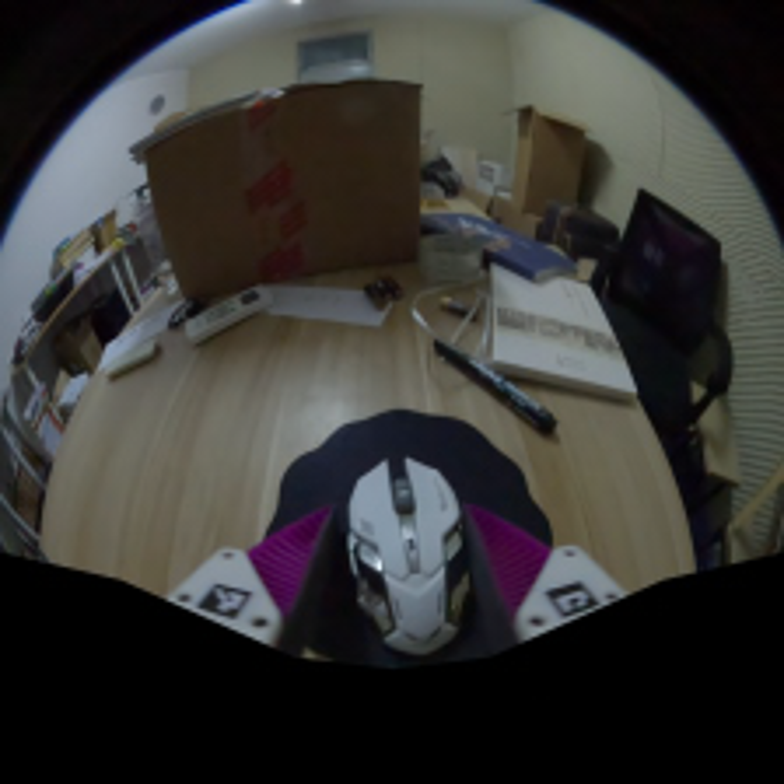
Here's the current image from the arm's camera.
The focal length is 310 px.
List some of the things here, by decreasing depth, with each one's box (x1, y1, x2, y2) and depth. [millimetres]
1. blue book: [420, 214, 578, 284], 442 mm
2. white paper sheet: [270, 287, 388, 326], 394 mm
3. clear plastic container: [420, 234, 486, 284], 383 mm
4. white remote control: [186, 287, 273, 343], 353 mm
5. large cardboard box: [133, 80, 420, 298], 328 mm
6. white book: [490, 266, 637, 399], 313 mm
7. black marker pen: [434, 340, 556, 434], 268 mm
8. black mouse pad: [266, 410, 553, 668], 216 mm

